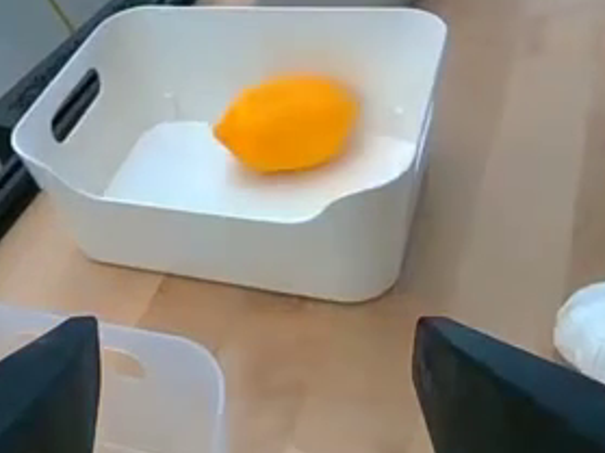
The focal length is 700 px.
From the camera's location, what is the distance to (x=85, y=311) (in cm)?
35.5

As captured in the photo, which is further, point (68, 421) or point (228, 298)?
point (228, 298)

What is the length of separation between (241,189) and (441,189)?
109mm

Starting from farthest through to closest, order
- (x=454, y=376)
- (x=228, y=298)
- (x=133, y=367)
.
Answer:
(x=228, y=298) → (x=133, y=367) → (x=454, y=376)

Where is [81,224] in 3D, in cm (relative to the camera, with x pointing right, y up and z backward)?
(-11.5, 0.1, -35.2)

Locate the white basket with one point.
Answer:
(146, 198)

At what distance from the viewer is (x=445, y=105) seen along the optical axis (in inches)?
17.48

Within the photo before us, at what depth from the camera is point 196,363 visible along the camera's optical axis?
240 mm

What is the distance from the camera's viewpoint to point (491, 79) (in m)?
0.457

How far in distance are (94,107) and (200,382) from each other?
0.708ft

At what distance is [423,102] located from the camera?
0.319m

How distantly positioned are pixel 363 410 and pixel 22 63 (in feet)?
7.216

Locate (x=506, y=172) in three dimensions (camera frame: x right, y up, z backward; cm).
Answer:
(10.7, 2.9, -39.7)

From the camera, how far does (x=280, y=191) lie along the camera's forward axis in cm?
40.0

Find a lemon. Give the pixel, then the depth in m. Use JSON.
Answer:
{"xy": [287, 122], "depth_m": 0.381}

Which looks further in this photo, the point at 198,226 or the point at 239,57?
the point at 239,57

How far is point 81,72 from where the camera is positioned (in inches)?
15.13

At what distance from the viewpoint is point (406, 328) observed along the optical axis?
1.086 feet

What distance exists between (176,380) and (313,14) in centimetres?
21.8

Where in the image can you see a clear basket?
(146,438)
